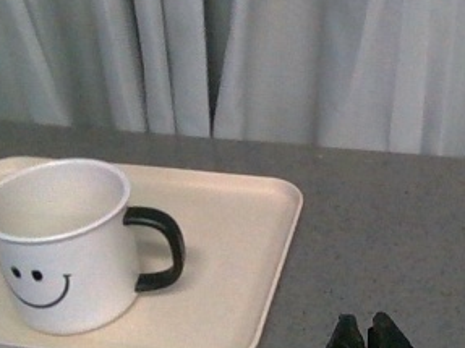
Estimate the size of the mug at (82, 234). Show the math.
Real size: about 11.8 cm
Edge pixels: (50, 162), (119, 315)
Size in pixels = sqrt((119 - 50)^2 + (315 - 162)^2) = 168 px
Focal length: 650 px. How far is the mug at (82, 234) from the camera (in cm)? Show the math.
Depth = focal length * real size / size in pixels = 650 * 11.8 / 168 = 45.7 cm
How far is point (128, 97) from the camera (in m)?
0.67
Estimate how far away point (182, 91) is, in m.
0.66
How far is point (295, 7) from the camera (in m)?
0.60
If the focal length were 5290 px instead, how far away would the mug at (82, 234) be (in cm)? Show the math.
Depth = focal length * real size / size in pixels = 5290 * 11.8 / 168 = 371.6 cm
